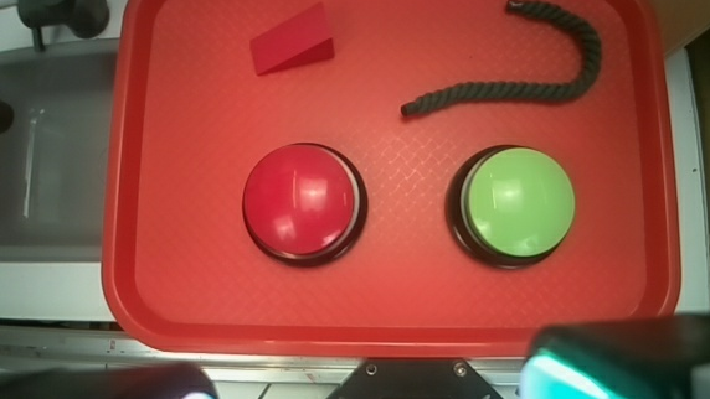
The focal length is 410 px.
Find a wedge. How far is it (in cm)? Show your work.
Location: (294, 41)
Opposite edges: (286, 20), (297, 66)
Size in pixels = √((297 - 286)² + (66 - 20)²) = 47 px
Real size ≈ 3.3 cm
Distance = focal length · real size / size in pixels = 410 · 3.3 / 47 = 28.8 cm
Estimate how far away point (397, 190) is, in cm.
30.2
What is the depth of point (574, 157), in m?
0.308
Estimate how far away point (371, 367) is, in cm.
28.3
